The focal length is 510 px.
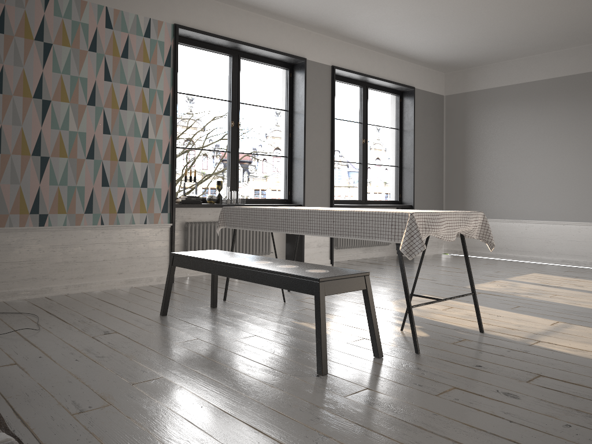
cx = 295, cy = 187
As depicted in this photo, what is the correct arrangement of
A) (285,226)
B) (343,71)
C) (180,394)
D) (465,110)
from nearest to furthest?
(180,394) < (285,226) < (343,71) < (465,110)

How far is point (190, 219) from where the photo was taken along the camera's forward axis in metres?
5.64

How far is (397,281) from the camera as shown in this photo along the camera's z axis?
5422mm

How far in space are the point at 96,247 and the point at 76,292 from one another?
430mm

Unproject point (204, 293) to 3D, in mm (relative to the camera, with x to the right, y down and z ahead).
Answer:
(-817, 953, 4560)

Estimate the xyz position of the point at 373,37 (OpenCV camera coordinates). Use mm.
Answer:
(1014, -1967, 6719)

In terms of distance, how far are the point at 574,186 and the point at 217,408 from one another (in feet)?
21.3

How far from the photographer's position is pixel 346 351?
286cm

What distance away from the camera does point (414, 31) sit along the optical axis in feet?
21.2

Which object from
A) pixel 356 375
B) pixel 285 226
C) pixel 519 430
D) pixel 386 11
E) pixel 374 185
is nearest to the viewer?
pixel 519 430

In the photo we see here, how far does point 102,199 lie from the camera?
470 centimetres

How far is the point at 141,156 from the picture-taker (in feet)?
16.3

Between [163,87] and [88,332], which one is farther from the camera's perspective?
[163,87]

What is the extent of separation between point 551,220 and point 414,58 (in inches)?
120

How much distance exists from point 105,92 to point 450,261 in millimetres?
5139

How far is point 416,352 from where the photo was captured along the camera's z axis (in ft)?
9.29

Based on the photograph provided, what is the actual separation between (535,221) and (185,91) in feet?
118

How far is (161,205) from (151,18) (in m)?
1.85

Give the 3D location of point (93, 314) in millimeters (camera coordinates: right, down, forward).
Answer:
(-1465, 922, 3710)

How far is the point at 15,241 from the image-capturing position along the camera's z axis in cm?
422

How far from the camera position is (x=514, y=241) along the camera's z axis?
299 inches

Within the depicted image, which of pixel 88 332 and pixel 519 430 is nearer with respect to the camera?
pixel 519 430
